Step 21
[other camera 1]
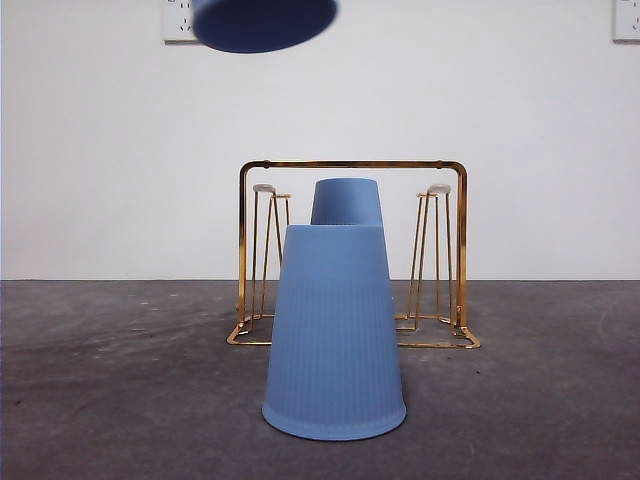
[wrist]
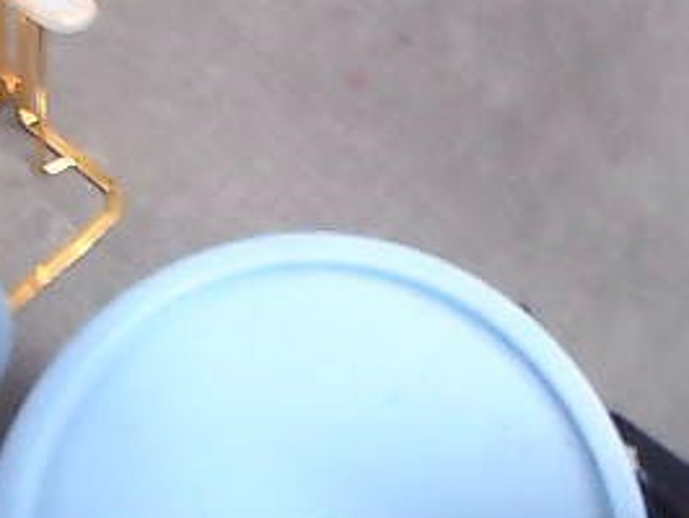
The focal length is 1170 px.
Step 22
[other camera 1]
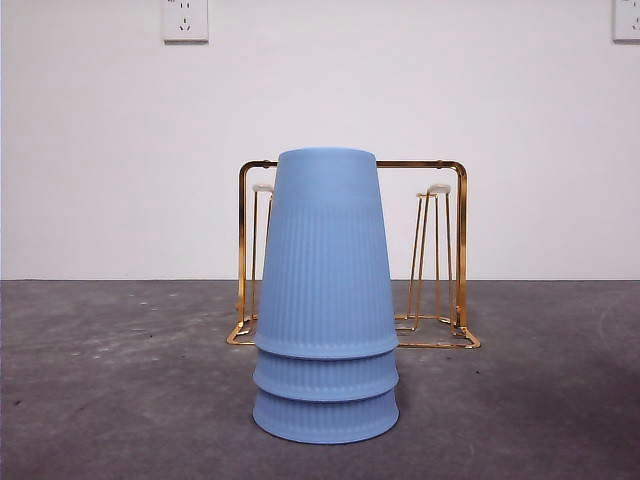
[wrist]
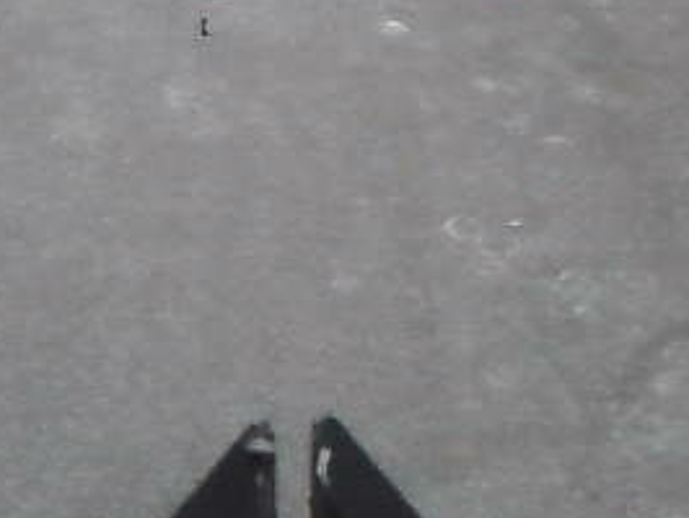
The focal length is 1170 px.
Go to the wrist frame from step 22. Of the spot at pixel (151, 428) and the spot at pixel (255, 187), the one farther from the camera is the spot at pixel (255, 187).
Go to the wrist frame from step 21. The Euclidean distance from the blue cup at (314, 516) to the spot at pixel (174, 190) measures 40.8 cm.
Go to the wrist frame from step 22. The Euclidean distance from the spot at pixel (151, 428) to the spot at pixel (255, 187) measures 10.9 cm.
